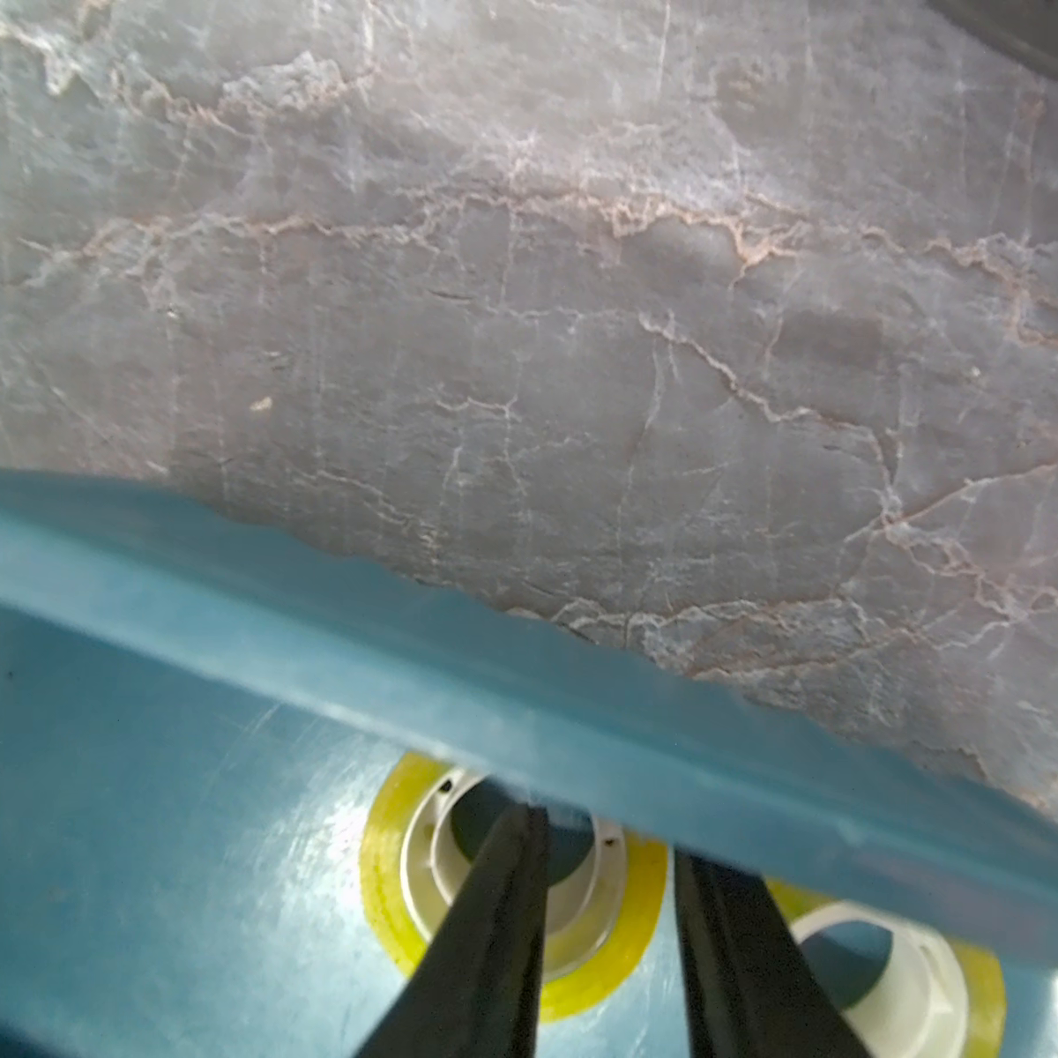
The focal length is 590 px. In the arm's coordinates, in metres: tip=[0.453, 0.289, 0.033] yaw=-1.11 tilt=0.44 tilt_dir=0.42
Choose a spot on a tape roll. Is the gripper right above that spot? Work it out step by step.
Tape roll: at (599, 975)
Where the gripper would land: (614, 798)
Offset right in the image: about -0.002 m
Offset up in the image: about -0.025 m
Image right, in the arm's axes = (cos(yaw), sin(yaw)) = (cos(-1.11), sin(-1.11)) = (0.445, -0.896)
Image up, in the arm's axes = (-sin(yaw), cos(yaw)) = (0.896, 0.445)
Move = offset right * image right + offset up * image up = -0.002 * (0.445, -0.896) + (-0.025) * (0.896, 0.445) = (-0.023, -0.009) m
Target = tip + move = (0.453, 0.289) + (-0.023, -0.009) = (0.430, 0.280) m
Distance to move = sqrt((-0.023)^2 + (-0.009)^2) = 0.025 m
Lined up (within 0.02 m)? 0.025 >= 0.02, so no
